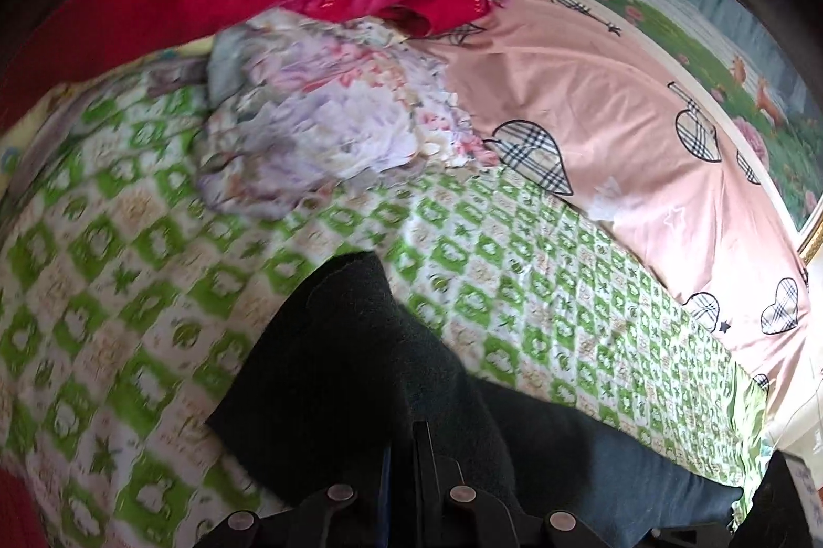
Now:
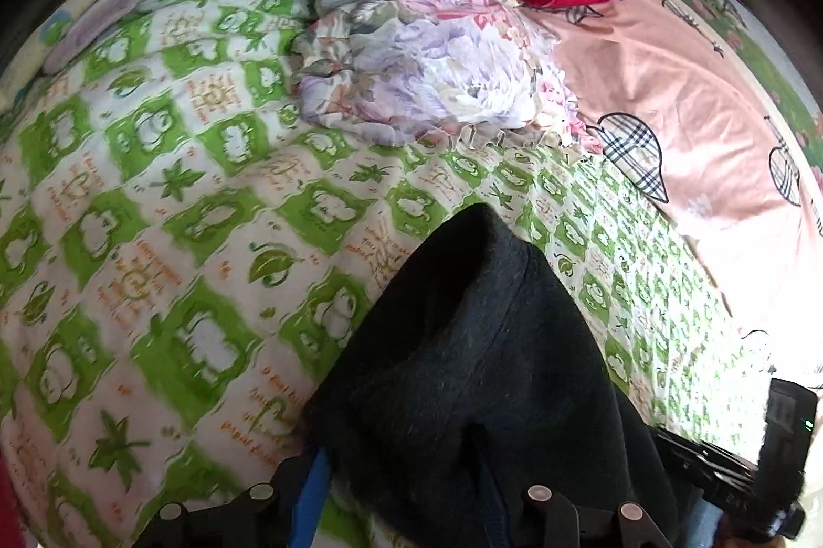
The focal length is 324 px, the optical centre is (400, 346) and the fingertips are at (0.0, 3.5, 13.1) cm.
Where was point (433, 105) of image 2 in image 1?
[311, 171]
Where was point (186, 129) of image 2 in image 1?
[123, 239]
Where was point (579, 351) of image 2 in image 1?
[412, 363]
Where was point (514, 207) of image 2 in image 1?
[386, 244]
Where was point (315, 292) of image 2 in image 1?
[216, 346]
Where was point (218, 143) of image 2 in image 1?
[146, 246]
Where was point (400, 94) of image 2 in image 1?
[280, 169]
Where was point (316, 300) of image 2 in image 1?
[216, 351]
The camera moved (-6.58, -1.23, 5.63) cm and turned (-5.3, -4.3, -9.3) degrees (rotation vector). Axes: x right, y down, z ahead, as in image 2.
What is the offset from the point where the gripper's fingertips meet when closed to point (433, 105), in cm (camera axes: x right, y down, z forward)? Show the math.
In image 1: (311, 171)
Lens distortion: too large to triangulate
Estimated depth ≈ 21.4 cm
Right of the camera ≈ 2.8 cm
Down from the camera ≈ -20.1 cm
From the fingertips = (right, down, depth) − fingertips = (2.8, -20.1, 21.4) − (0.0, 3.5, 13.1) = (2.8, -23.6, 8.3) cm
Would the fingertips close on that exact spot? no
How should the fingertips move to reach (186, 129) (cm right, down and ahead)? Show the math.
In image 1: (123, 239)
Lens distortion: too large to triangulate
Estimated depth ≈ 11.6 cm
Right of the camera ≈ -11.6 cm
Down from the camera ≈ -11.7 cm
From the fingertips = (right, down, depth) − fingertips = (-11.6, -11.7, 11.6) − (0.0, 3.5, 13.1) = (-11.6, -15.2, -1.5) cm
Would the fingertips close on that exact spot? no
